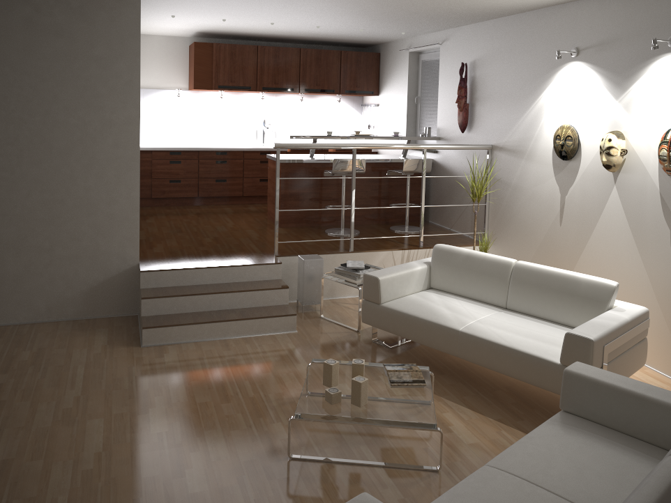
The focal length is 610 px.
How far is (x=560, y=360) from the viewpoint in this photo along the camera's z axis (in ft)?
12.2

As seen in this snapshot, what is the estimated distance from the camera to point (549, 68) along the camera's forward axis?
5335mm

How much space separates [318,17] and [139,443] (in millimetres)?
4537

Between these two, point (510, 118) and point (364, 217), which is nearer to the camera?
point (510, 118)

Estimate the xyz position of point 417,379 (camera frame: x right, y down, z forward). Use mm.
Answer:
(470, 721, 3680)

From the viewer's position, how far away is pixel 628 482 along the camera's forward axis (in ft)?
8.47

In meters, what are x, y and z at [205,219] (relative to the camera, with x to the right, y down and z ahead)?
(-1.58, -0.39, 7.42)

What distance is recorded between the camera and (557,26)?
5176 millimetres

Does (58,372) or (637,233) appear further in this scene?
(637,233)

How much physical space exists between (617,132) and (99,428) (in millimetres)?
4112

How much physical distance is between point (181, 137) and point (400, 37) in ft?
11.2

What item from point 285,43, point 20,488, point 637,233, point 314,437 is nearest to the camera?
point 20,488

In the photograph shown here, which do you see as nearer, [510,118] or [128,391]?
[128,391]

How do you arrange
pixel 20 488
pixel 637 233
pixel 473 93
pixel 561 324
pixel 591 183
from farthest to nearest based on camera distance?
1. pixel 473 93
2. pixel 591 183
3. pixel 637 233
4. pixel 561 324
5. pixel 20 488

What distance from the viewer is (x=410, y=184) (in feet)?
24.5

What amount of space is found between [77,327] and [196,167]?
357 cm

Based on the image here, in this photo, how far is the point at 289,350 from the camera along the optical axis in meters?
4.80

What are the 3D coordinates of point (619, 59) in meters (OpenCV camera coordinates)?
(2.21, -1.48, 4.59)

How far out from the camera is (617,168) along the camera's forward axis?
468cm

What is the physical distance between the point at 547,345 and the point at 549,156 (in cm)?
215

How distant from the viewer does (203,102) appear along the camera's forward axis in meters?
8.64

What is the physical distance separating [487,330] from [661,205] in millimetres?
1591

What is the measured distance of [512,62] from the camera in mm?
5822
